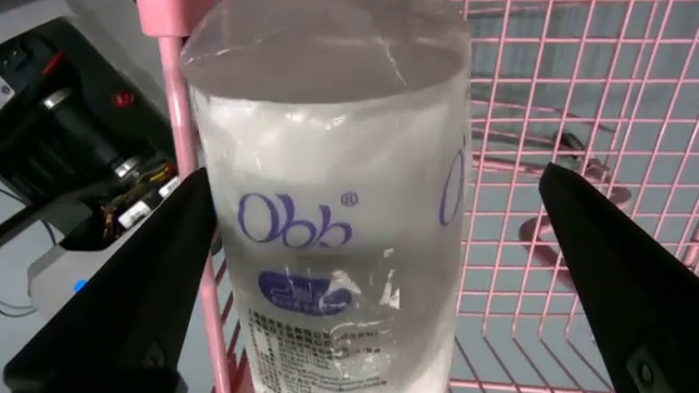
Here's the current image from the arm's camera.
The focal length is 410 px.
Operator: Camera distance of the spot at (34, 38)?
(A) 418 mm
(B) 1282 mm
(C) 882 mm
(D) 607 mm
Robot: D
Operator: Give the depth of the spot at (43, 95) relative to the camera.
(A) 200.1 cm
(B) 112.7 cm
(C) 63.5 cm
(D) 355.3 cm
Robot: C
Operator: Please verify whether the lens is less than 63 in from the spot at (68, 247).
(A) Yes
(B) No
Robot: A
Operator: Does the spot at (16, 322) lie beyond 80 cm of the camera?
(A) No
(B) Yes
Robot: B
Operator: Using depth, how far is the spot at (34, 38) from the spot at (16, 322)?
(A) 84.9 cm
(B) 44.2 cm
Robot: A
